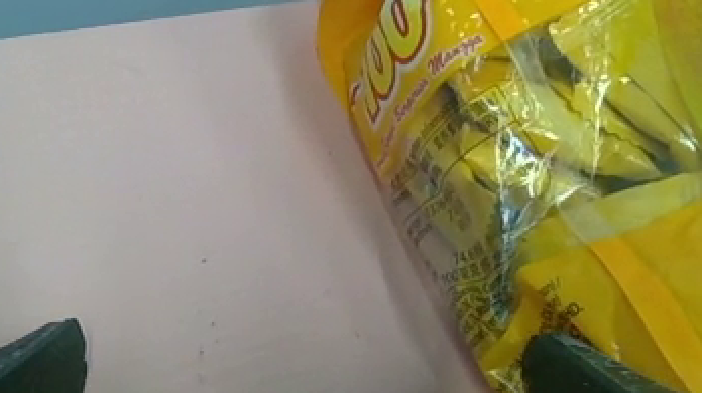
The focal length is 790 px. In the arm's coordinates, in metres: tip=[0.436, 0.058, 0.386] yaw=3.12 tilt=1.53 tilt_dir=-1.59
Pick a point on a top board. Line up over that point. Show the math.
Top board: at (69, 204)
Spot straight below the gripper: (292, 382)
Offset right in the image ≈ -0.052 m
Offset up in the image ≈ 0.038 m
Image right, in the arm's axes = (cos(yaw), sin(yaw)) = (cos(3.12), sin(3.12)) = (-1.000, 0.022)
Image up, in the arm's axes = (-sin(yaw), cos(yaw)) = (-0.022, -1.000)
Move = offset right * image right + offset up * image up = -0.052 * (-1.000, 0.022) + 0.038 * (-0.022, -1.000) = (0.051, -0.039) m
Target = tip + move = (0.436, 0.058) + (0.051, -0.039) = (0.487, 0.019) m
Distance to move = sqrt(0.051^2 + (-0.039)^2) = 0.064 m
Lined up to begin with (within 0.02 m)? 0.064 >= 0.02, so no
